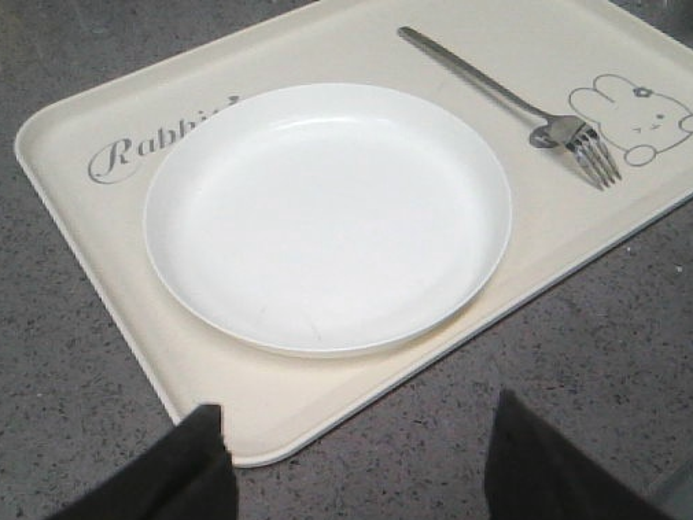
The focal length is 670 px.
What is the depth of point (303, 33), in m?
0.45
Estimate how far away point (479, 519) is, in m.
0.26
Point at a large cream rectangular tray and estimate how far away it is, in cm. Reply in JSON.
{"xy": [89, 151], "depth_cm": 38.9}
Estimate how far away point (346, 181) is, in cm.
36.9
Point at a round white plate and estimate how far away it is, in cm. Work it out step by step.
Location: (325, 220)
Edge pixels: (144, 220), (511, 220)
Size in the image = 511 - 144 = 367 px
Real size ≈ 18.1 cm
Distance = focal length × real size / size in the image = 670 × 18.1 / 367 = 33.0 cm
